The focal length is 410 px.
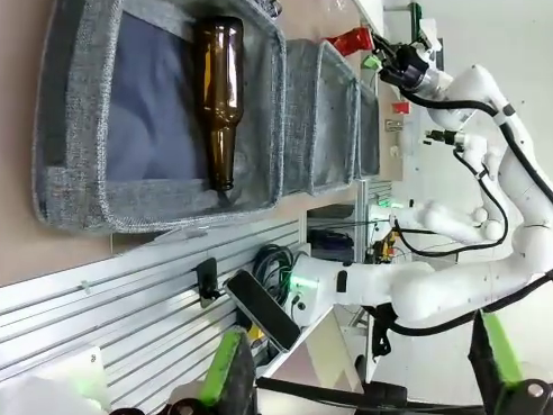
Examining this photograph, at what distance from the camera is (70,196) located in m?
0.257

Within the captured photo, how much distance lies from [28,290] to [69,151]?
0.792ft

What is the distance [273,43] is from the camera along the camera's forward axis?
474 mm

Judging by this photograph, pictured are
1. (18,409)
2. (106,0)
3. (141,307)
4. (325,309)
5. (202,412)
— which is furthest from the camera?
(325,309)

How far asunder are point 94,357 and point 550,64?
3.969 meters

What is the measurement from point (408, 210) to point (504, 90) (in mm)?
2022

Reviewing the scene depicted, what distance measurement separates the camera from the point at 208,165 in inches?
18.67

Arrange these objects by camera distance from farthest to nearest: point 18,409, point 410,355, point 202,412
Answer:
point 410,355
point 18,409
point 202,412

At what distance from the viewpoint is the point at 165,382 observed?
2.050 ft

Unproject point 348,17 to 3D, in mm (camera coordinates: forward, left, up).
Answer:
(1051, -200, 536)

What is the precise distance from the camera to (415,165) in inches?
142.27

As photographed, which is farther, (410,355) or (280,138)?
(410,355)

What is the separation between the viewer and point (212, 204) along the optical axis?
0.482m

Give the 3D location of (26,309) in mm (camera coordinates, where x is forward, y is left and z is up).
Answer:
(390, 283, -112)

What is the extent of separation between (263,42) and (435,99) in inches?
24.00

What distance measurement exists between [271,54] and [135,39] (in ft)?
0.610

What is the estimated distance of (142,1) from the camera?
33.9 centimetres

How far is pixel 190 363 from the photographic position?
693 millimetres

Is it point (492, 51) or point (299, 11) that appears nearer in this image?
point (299, 11)

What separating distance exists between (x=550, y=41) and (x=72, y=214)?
4.042 m

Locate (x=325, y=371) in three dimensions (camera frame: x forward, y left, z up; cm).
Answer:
(114.0, -14.4, -48.8)

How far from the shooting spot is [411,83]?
2.954ft
